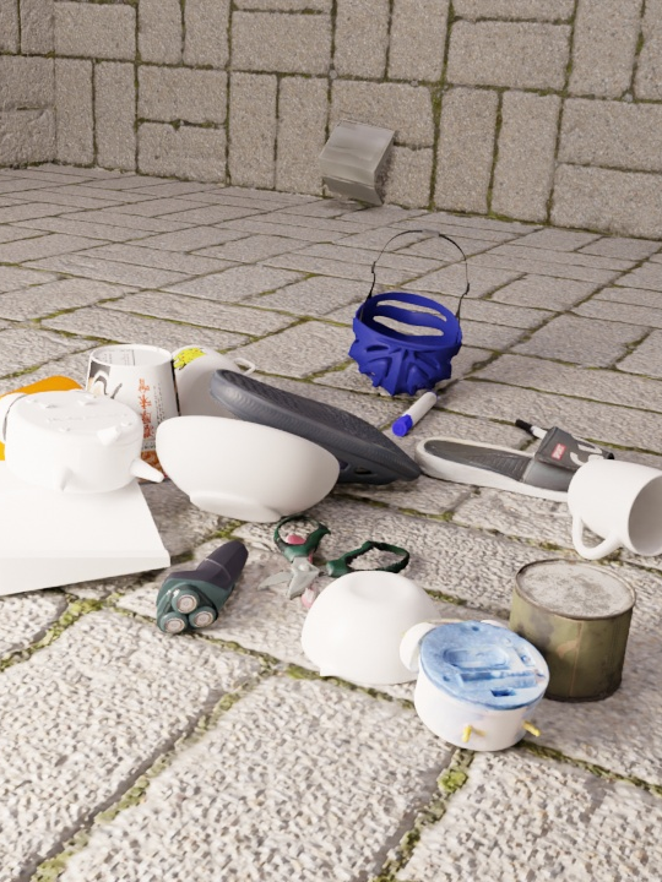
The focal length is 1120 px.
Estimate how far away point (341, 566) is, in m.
0.954
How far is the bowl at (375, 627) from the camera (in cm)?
87.3
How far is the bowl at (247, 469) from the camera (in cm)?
106.2
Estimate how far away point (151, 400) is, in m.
1.138
